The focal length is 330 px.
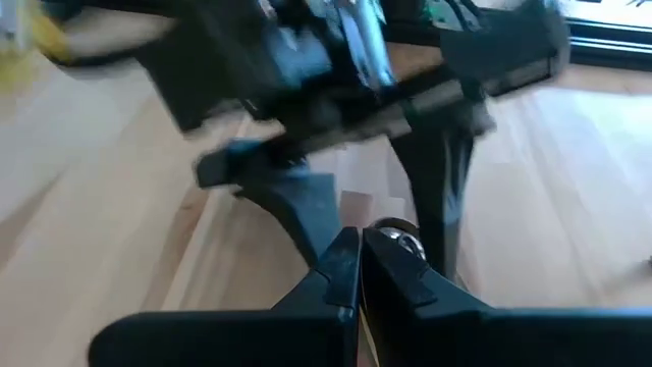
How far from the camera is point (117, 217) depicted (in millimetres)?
210

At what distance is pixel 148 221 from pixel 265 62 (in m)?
0.158

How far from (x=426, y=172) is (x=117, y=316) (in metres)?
0.172

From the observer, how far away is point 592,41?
0.376 metres

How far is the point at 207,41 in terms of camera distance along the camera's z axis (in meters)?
0.099

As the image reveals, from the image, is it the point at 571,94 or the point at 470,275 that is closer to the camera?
the point at 470,275

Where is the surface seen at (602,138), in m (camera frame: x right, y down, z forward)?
(0.240, -0.041, 0.291)

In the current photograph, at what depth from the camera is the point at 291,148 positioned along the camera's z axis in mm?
170

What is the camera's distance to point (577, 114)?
0.311 meters

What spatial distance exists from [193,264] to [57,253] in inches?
3.14

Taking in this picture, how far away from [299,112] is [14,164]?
22.7 cm

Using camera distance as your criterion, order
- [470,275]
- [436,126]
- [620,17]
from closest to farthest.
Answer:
[436,126], [470,275], [620,17]

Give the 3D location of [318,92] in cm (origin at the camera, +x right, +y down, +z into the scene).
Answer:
(-0.6, -3.8, 13.8)

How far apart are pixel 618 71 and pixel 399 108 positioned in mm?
385

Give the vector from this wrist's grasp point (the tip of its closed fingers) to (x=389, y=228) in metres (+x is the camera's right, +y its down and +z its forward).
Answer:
(0.027, 0.011, 0.107)

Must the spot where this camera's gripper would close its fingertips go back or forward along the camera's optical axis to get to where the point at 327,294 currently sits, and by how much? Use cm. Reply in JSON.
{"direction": "back", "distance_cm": 4.6}

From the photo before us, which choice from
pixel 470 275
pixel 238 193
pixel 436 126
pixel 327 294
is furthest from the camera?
pixel 470 275

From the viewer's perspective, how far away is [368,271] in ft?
0.292

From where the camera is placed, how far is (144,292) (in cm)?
18.1

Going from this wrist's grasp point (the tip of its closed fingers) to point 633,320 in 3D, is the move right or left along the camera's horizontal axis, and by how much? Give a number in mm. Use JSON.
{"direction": "right", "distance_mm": 22}

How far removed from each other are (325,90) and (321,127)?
18mm

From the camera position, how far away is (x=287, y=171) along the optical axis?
17.7 centimetres

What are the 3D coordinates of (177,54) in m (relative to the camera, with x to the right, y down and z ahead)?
(-0.049, -0.041, 0.105)

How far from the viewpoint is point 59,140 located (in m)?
0.249

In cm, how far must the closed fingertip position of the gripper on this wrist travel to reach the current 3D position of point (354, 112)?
6.0

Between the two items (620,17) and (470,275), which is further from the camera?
(620,17)
